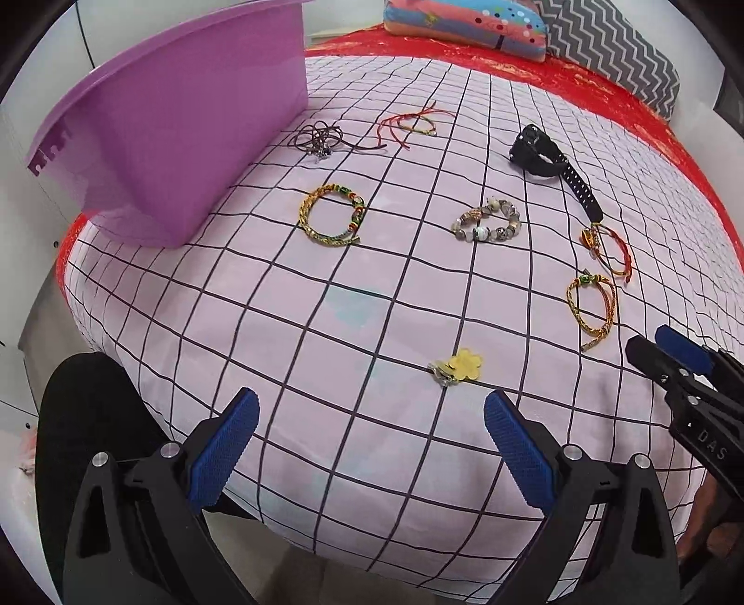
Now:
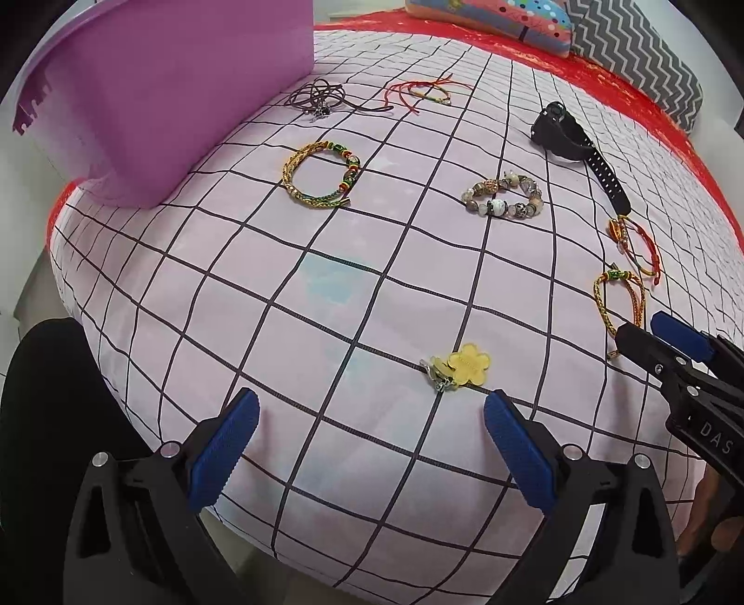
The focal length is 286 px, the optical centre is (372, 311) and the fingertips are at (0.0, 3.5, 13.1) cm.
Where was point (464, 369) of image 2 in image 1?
[462, 368]
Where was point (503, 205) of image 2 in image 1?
[486, 231]
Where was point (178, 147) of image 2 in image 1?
[198, 192]
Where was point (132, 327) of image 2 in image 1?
[175, 356]
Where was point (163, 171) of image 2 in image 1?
[186, 214]
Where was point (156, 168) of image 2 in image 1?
[180, 211]
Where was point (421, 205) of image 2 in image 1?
[418, 238]
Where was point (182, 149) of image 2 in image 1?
[200, 192]
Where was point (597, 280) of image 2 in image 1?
[570, 286]
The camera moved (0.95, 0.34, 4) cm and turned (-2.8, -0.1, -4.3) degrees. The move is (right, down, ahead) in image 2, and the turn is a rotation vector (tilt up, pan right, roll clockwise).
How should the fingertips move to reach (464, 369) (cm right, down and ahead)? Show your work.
Match in image 1: (462, 368)
Lens distortion: small
Corrected for the turn = (462, 368) rotated by (2.8, 0.1, 4.3) degrees = (458, 360)
Disparity in y = 360 - 369 = -9 px, too small to triangulate
Depth by eye ≈ 12.8 cm
Right of the camera ≈ 4.4 cm
Down from the camera ≈ 2.7 cm
Offset = (right, down, depth) - fingertips = (4.4, 2.7, 12.8) - (0.0, 3.5, 13.1) = (4.4, -0.8, -0.3) cm
Would closing now pinch that exact spot? maybe
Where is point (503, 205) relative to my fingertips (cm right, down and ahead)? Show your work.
Match in image 1: (486, 231)
Lens distortion: too large to triangulate
Depth by eye ≈ 16.6 cm
Right of the camera ≈ 8.7 cm
Down from the camera ≈ -7.1 cm
Offset = (right, down, depth) - fingertips = (8.7, -7.1, 16.6) - (0.0, 3.5, 13.1) = (8.7, -10.6, 3.5) cm
Would closing now pinch that exact spot? no
